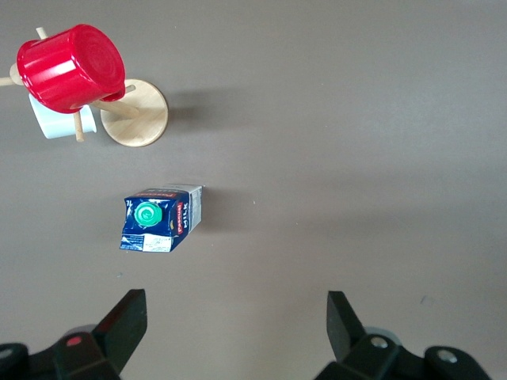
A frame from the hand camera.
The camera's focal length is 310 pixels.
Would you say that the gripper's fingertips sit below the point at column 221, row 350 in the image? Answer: no
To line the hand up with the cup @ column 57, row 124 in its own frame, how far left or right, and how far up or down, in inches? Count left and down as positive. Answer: +10.6, -5.3
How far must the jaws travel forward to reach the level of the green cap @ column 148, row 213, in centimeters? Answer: 24.2
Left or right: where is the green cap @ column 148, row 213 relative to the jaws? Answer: left
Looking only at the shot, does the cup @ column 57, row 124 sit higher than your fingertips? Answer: yes
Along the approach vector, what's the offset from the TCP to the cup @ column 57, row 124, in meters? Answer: 0.275
